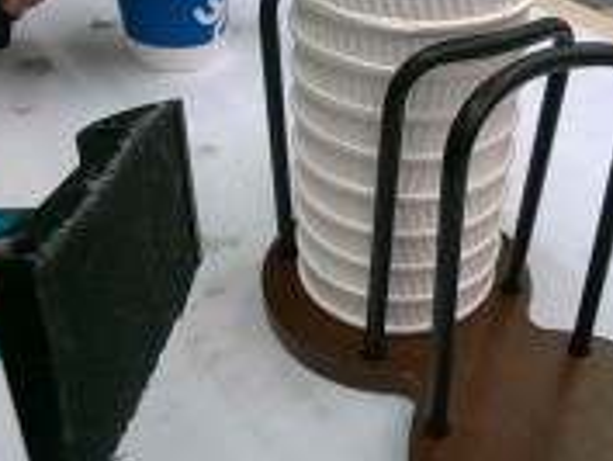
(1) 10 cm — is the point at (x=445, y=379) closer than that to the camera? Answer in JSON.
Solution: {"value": false}
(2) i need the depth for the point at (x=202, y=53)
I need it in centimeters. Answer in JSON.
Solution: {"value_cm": 46.0}
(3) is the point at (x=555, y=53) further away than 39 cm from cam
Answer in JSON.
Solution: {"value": false}
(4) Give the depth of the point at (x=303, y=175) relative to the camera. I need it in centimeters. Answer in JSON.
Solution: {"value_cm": 26.3}
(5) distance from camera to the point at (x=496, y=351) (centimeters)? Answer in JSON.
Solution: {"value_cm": 26.6}
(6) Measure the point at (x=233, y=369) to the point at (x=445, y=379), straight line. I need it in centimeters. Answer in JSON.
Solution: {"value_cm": 8.8}
